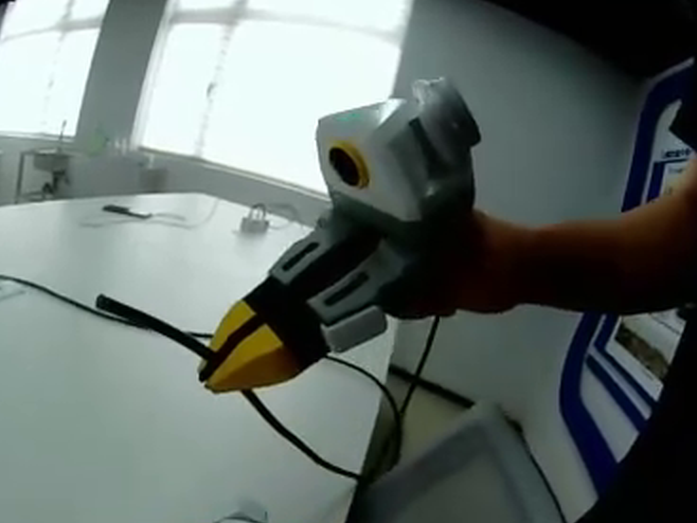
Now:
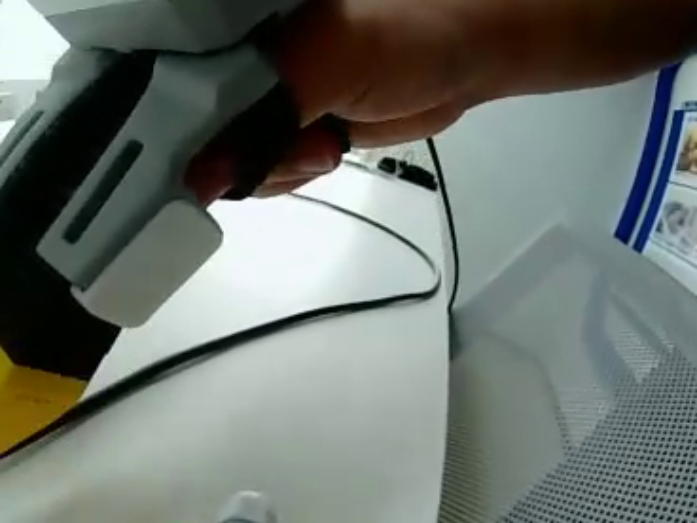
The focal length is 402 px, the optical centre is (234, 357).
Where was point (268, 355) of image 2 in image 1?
out of view
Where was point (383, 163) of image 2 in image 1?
hidden
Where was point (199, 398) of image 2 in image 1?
out of view
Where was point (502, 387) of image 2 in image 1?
out of view
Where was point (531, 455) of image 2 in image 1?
out of view
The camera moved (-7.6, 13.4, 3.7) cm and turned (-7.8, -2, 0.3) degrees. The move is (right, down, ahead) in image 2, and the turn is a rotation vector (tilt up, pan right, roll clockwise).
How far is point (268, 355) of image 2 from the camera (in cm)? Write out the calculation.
In image 1: out of view, so can't triangulate
Depth ≈ 23.5 cm
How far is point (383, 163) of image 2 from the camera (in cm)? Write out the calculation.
In image 1: hidden, so can't triangulate
Depth ≈ 150.8 cm
